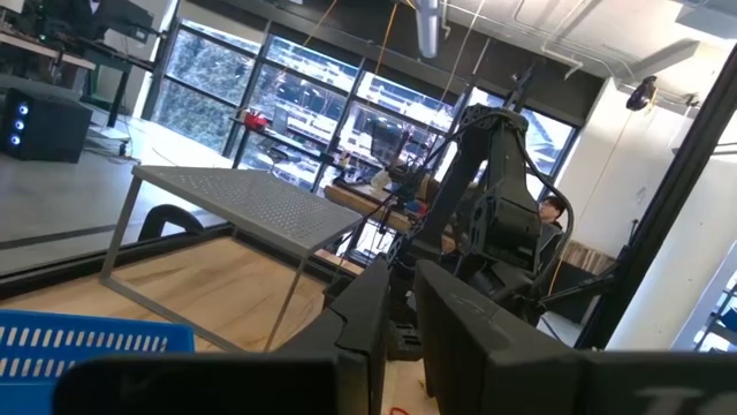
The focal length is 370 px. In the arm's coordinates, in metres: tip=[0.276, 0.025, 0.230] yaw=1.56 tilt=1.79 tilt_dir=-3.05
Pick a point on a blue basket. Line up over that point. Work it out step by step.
Blue basket: pixel (50, 341)
Going straight down, the gripper lands: below the picture
Error right in the picture ≈ -0.203 m
Error up in the picture ≈ 0.171 m
Picture right, in the arm's axes = (cos(yaw), sin(yaw)) = (cos(1.56), sin(1.56)) = (0.011, 1.000)
Picture up, in the arm's axes = (-sin(yaw), cos(yaw)) = (-1.000, 0.011)
Move = error right · picture right + error up · picture up = -0.203 · (0.011, 1.000) + 0.171 · (-1.000, 0.011) = (-0.173, -0.201) m
Target = tip + move = (0.276, 0.025) + (-0.173, -0.201) = (0.103, -0.176) m
Length of the move = √((-0.173)² + (-0.201)²) = 0.265 m
Lined up to begin with (within 0.02 m)? 0.265 ≥ 0.02, so no
